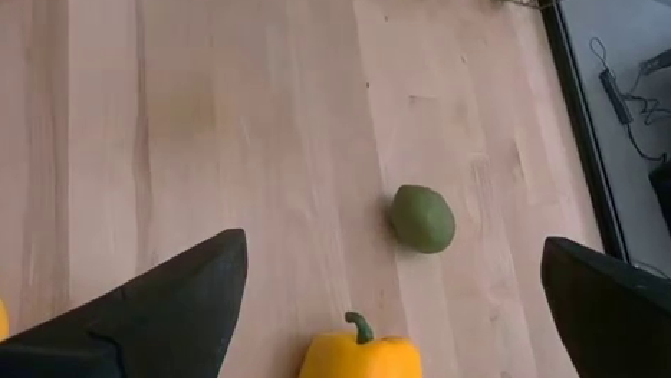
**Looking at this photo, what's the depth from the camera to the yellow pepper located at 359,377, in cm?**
28.0 cm.

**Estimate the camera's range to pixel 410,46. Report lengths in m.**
0.463 m.

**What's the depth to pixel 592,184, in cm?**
54.6 cm.

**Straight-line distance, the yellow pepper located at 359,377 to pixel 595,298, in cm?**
21.7 cm.

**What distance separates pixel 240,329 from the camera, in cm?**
32.0 cm.

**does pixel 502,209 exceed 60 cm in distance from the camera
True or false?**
False.

